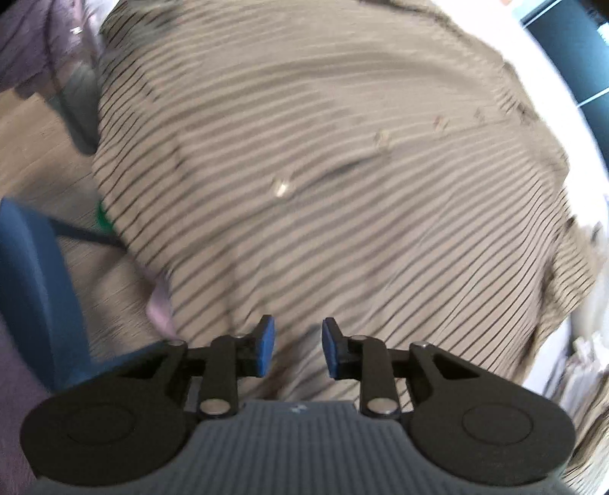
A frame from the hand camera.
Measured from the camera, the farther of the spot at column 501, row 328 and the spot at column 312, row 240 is the spot at column 501, row 328.
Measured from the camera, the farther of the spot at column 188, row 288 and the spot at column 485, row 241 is the spot at column 485, row 241.
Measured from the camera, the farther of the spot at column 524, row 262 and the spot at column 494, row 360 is the spot at column 524, row 262.
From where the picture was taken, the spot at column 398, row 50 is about 26.0 centimetres away.
